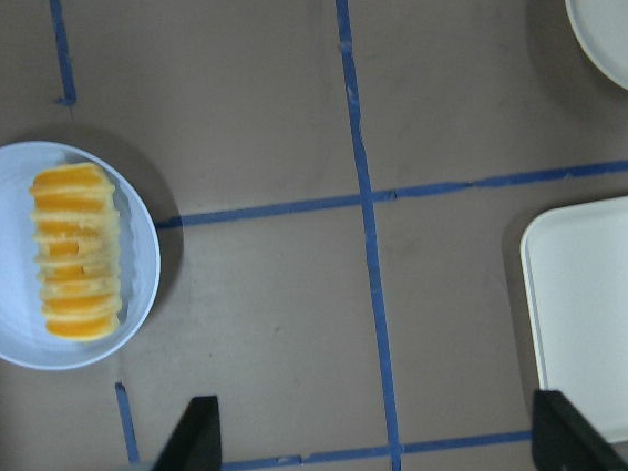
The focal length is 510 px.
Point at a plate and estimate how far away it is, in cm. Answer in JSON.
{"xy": [11, 323], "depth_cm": 45.8}
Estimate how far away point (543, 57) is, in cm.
42.8
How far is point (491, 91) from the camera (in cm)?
43.2
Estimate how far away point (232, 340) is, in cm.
46.3
